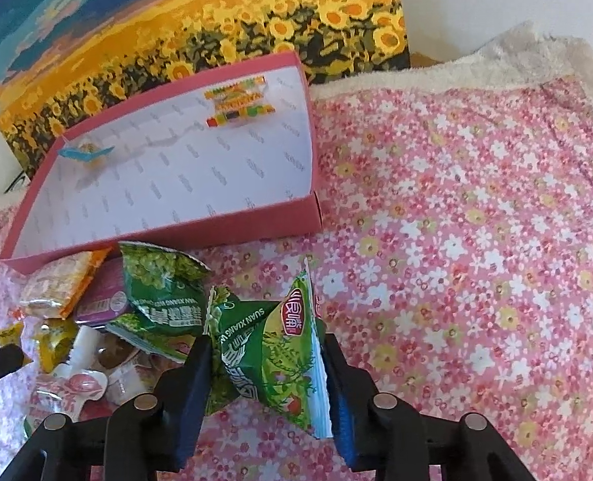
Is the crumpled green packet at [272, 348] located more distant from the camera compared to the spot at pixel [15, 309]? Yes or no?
no
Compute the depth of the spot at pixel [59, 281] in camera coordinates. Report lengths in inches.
5.9 in or so.
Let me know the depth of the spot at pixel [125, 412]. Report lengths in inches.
The depth is 2.4 in.
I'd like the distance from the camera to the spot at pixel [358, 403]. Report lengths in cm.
Its depth is about 7.4 cm.
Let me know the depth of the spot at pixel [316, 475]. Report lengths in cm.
About 10.9 cm from the camera.
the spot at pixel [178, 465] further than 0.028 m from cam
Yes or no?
yes
